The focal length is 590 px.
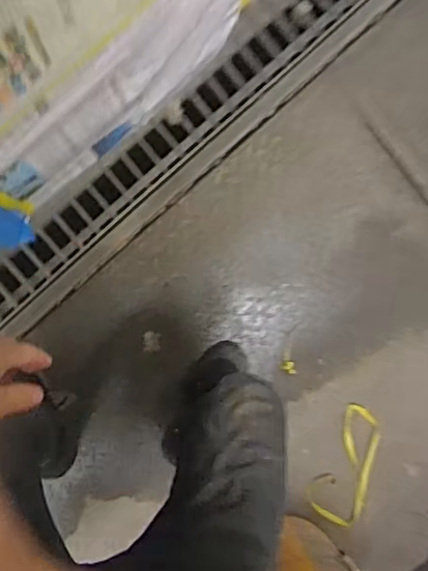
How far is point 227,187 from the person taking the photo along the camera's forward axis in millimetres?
1091

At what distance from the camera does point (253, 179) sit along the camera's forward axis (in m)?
1.112

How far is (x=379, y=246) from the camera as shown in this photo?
1.140 metres

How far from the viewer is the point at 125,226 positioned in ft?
3.576

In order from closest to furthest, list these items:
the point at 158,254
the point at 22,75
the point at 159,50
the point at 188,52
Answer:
the point at 22,75, the point at 159,50, the point at 188,52, the point at 158,254

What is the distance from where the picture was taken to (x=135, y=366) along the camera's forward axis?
3.683ft

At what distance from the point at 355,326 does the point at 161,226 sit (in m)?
0.422

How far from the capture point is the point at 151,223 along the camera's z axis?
1090mm

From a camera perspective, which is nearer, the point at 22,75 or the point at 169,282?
the point at 22,75

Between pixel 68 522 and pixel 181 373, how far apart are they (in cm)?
36.6

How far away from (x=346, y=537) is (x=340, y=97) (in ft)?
2.787

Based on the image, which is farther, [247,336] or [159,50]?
[247,336]

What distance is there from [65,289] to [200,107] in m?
0.425

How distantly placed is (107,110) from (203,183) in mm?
465

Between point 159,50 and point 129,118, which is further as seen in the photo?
point 129,118

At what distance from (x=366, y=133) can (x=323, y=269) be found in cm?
26.5

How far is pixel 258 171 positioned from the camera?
111.3 centimetres

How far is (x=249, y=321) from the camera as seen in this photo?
44.59 inches

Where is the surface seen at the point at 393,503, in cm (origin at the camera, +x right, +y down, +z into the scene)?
(35.6, 43.4, 116.1)

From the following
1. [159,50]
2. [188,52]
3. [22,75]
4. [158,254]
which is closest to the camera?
[22,75]

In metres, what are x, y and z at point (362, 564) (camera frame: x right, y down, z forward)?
(0.295, 0.556, 1.152)

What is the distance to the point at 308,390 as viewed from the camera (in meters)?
1.153

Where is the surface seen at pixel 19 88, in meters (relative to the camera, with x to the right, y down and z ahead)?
(-0.143, -0.143, 0.430)
